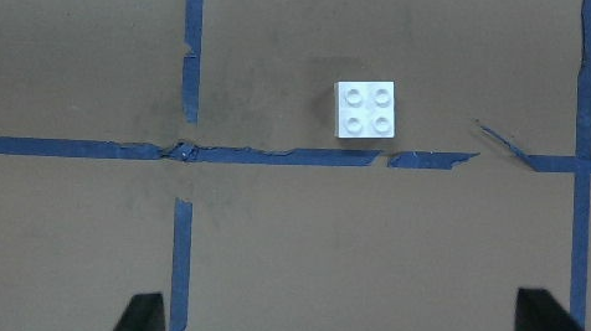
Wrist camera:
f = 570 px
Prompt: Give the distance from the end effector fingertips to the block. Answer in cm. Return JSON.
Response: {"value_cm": 17}

